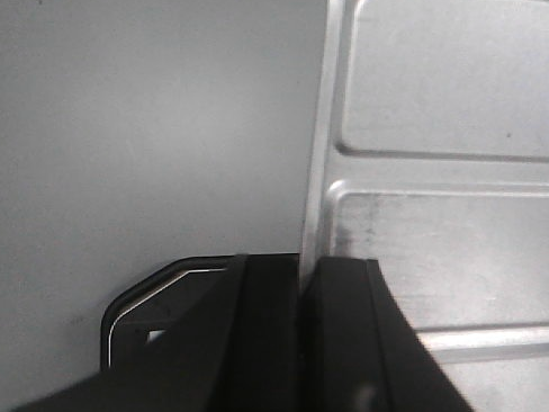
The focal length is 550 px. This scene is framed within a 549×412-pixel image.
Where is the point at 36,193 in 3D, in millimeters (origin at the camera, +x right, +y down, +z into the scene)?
(-422, -24, 1010)

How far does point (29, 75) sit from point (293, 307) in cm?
96.3

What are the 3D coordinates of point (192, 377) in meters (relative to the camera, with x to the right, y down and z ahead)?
(-0.011, 0.024, 0.079)

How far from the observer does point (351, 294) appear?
10.9 cm

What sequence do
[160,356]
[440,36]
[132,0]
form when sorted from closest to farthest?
[160,356] → [440,36] → [132,0]

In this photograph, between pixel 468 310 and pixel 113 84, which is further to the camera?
pixel 113 84

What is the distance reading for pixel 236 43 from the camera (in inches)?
39.45

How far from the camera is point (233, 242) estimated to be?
1.06m

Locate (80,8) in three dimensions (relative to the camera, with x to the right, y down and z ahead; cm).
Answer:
(-33.1, -33.8, 95.1)

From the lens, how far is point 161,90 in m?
0.98

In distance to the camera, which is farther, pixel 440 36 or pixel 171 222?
pixel 171 222

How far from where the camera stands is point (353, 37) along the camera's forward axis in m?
0.14

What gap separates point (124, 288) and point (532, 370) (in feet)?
3.03

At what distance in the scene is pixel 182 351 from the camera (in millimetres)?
87

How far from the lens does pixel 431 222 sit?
164 mm

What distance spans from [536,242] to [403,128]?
0.06 meters

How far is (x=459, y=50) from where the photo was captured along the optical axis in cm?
15.1

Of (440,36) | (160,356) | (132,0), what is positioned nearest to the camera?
(160,356)

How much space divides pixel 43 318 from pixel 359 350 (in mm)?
1043

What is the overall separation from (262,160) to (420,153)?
905mm

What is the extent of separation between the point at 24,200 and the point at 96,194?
0.14m

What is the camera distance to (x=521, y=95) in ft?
0.52

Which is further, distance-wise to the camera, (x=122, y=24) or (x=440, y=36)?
(x=122, y=24)
